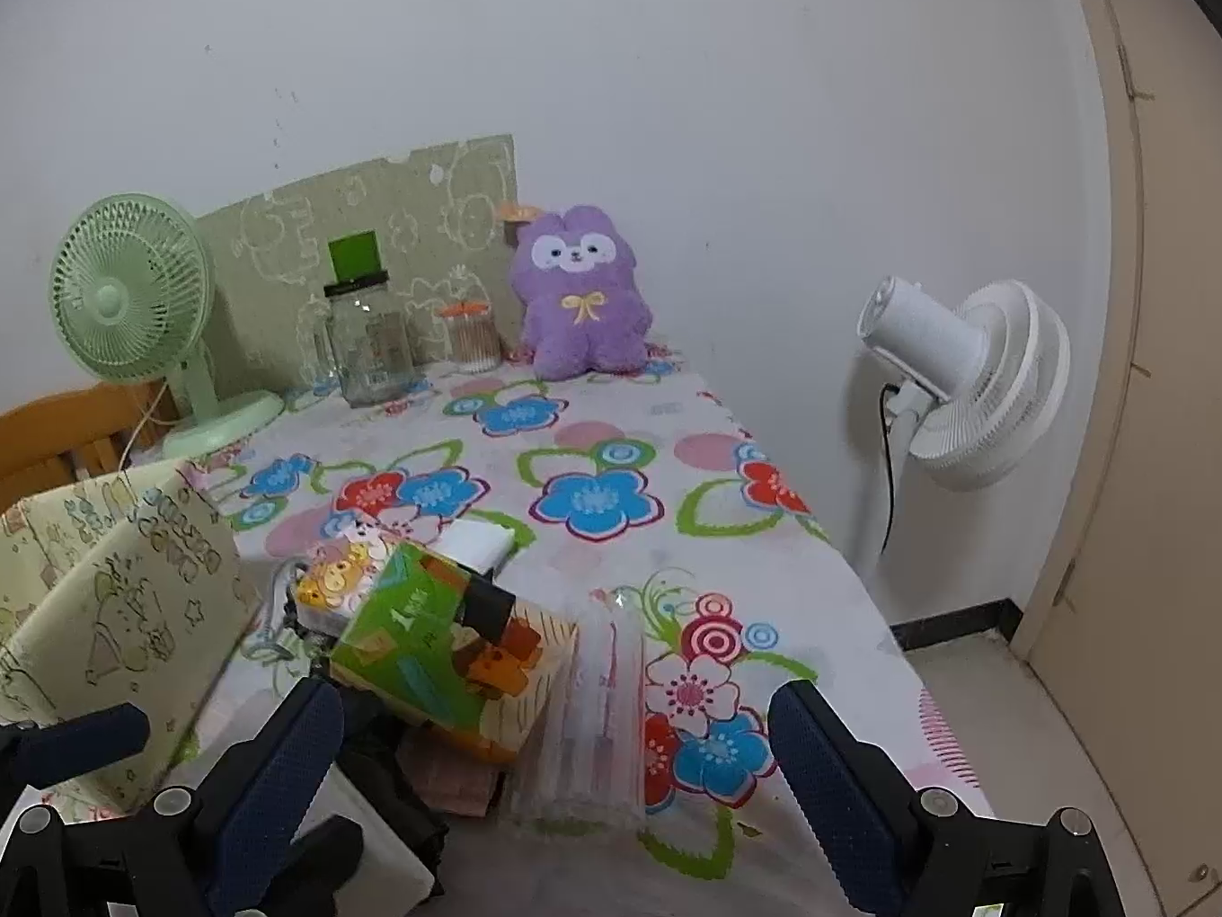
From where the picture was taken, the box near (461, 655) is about 17.5 centimetres away.
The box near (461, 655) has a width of 6.9 centimetres.
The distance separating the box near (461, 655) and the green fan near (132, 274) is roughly 52.9 centimetres.
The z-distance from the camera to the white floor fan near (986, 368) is 46.9 centimetres.
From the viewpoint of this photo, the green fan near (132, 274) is 38.5 centimetres away.
